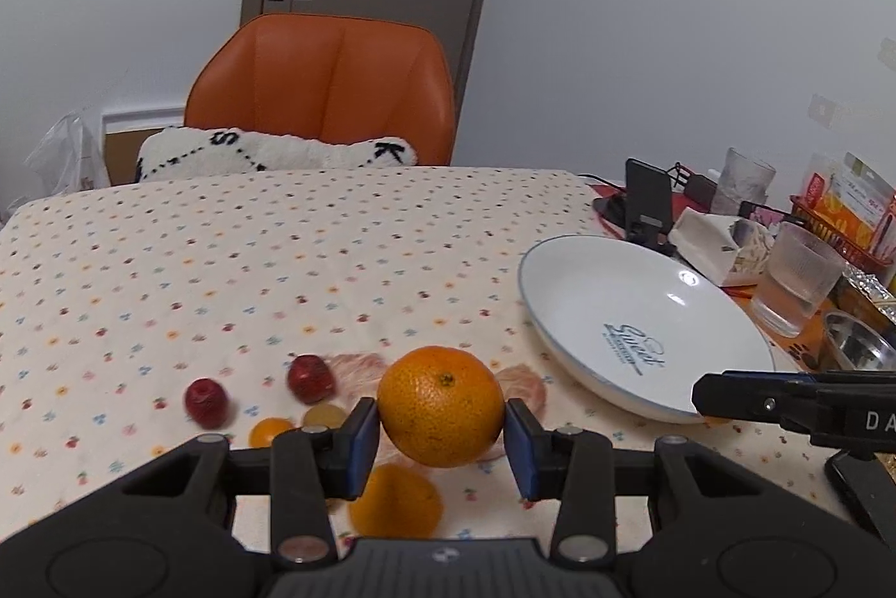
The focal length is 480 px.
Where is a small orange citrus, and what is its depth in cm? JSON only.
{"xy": [439, 398], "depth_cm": 13.7}
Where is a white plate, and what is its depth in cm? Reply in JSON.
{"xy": [632, 323], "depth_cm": 35.4}
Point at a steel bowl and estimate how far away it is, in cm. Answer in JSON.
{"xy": [852, 346], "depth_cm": 35.9}
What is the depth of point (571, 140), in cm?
130.4
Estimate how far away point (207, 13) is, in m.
1.21
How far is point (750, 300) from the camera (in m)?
0.45
